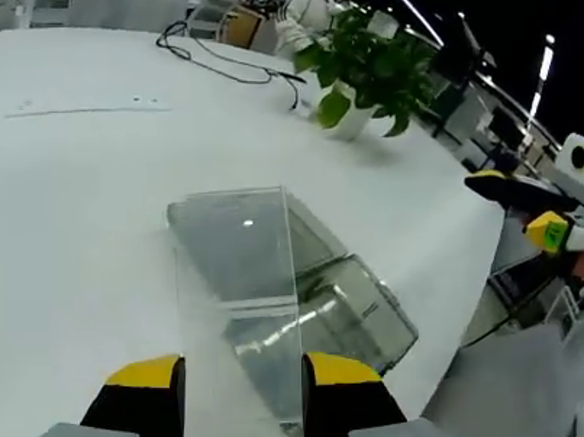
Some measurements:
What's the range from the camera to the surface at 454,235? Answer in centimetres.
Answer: Roughly 66.8 cm.
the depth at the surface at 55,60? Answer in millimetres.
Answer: 431 mm.
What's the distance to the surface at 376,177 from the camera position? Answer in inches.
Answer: Depth: 25.7 in.
